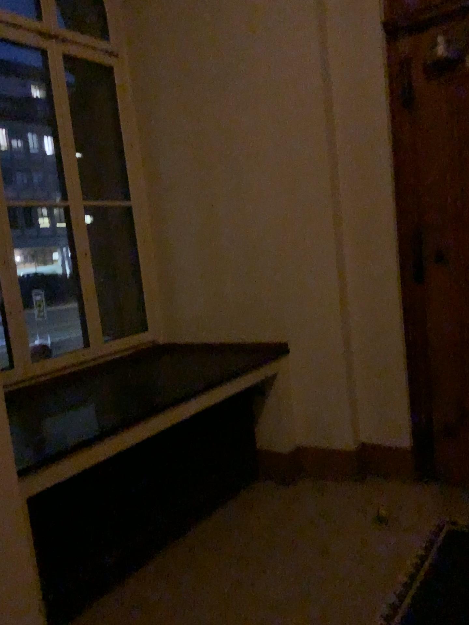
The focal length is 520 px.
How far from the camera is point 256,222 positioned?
3529mm

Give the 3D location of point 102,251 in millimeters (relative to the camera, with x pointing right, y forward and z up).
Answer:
(-1036, 4102, 429)

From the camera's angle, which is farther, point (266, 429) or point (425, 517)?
point (266, 429)

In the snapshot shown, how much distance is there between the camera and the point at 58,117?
333 cm

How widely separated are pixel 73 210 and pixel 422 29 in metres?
2.34

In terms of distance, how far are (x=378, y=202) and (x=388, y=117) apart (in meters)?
0.52

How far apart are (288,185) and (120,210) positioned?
1.33 meters

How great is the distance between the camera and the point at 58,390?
3.22 m

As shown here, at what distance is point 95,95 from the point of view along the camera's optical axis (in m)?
4.04

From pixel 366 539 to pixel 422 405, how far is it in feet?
3.38

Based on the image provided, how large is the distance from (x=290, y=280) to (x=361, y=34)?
1570 mm

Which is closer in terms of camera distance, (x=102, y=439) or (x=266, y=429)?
(x=102, y=439)

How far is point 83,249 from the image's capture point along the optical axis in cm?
324

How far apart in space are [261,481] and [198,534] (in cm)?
70

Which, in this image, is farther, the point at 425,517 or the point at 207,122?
the point at 207,122

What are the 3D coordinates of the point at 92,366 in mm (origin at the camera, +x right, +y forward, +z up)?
(-937, 3453, -404)

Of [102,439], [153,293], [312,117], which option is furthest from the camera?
[153,293]

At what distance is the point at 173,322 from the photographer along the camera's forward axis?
397 cm

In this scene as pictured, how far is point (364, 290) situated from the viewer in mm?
3406

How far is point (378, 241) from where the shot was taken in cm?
330

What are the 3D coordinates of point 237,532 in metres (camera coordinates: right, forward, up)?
(0.02, 2.95, -1.29)

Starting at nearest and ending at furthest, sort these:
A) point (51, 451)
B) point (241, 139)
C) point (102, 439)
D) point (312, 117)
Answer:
point (51, 451)
point (102, 439)
point (312, 117)
point (241, 139)

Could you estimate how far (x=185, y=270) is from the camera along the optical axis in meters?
3.86
